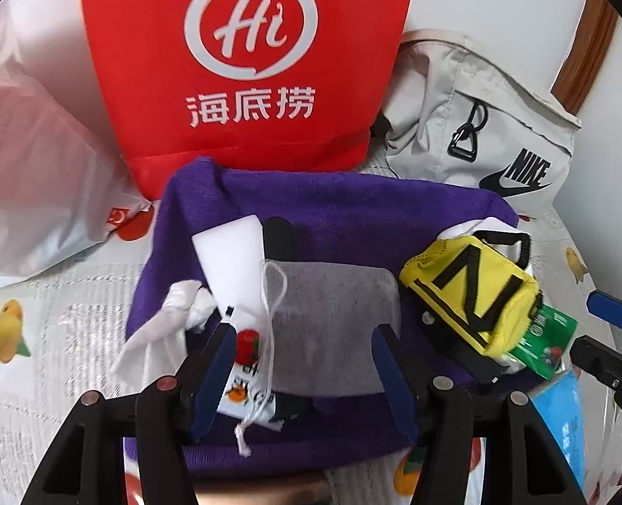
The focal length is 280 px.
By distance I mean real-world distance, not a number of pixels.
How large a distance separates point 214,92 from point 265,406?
0.21 meters

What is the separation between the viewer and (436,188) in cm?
25.0

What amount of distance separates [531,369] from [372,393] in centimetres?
14.4

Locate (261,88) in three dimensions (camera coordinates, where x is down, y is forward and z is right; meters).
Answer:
(-0.118, 0.172, -0.035)

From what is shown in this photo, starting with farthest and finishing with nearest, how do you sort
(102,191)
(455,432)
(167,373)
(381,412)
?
(102,191) > (381,412) > (167,373) > (455,432)

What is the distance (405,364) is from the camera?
8.5 centimetres

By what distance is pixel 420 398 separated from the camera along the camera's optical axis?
0.226ft

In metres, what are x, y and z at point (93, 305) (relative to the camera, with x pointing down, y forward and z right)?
(0.042, 0.171, -0.176)

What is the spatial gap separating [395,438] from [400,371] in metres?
0.08

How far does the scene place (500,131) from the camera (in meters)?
0.21

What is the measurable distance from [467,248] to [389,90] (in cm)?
17.1

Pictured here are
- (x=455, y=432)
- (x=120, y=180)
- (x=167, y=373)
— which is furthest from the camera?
(x=120, y=180)

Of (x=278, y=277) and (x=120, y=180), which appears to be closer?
(x=278, y=277)

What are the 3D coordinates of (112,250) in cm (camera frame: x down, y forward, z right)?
(-0.3, 19.9, -17.5)

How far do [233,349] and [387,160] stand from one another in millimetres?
273

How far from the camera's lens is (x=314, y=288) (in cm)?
17.3

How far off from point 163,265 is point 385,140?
26.5cm

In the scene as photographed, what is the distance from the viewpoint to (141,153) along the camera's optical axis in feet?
0.62

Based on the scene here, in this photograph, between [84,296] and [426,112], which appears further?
[426,112]

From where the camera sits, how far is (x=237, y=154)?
0.22 metres

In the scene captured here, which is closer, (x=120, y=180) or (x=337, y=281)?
(x=337, y=281)

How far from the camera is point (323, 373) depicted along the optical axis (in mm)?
156

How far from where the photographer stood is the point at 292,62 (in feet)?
0.52
